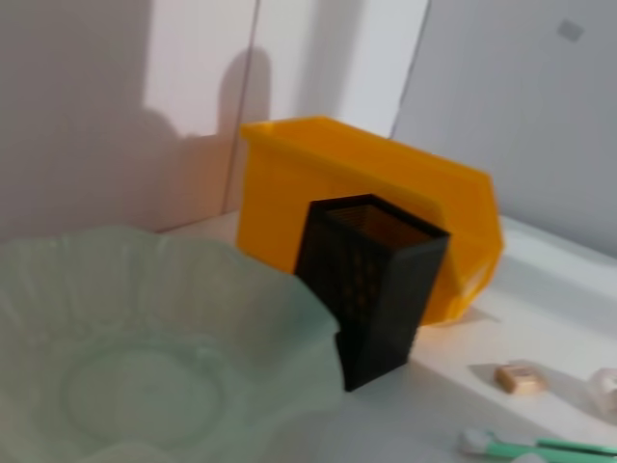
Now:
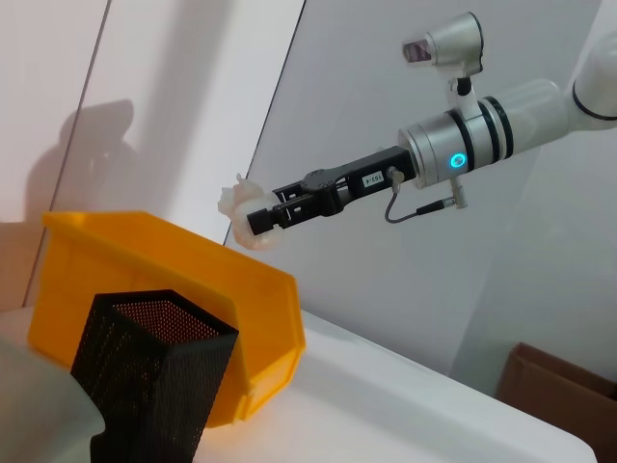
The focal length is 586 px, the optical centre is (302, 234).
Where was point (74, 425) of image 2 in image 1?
[307, 326]
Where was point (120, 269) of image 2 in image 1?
[319, 176]
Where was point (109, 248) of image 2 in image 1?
[307, 155]
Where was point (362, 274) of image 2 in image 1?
[548, 164]
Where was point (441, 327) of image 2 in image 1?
out of view
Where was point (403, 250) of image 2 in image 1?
[597, 134]
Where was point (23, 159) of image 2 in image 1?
[214, 73]
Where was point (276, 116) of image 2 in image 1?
out of view
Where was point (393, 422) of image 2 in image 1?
[600, 321]
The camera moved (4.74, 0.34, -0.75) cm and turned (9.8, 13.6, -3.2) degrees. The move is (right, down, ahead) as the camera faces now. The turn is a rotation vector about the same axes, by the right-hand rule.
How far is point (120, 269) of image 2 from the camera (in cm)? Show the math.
Same point in image 1: (319, 176)
Lens distortion: small
With the camera's turn undone = (319, 176) rotated by (-9.8, -13.6, 3.2) degrees = (178, 274)
Disparity in x = 178 − 120 = 58 px
Pixels from centre = 178 − 302 = -124 px
Depth = (focal length × move right − pixels from centre × move ahead) ÷ disparity = (586 × 4.74 − (-124) × (-0.75)) ÷ 58 = (2777.64 − 93) ÷ 58 = 2684.64 ÷ 58 = 46.3 cm
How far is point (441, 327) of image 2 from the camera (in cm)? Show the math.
Same point in image 1: out of view, so can't triangulate
Depth by eye ≈ 88.4 cm
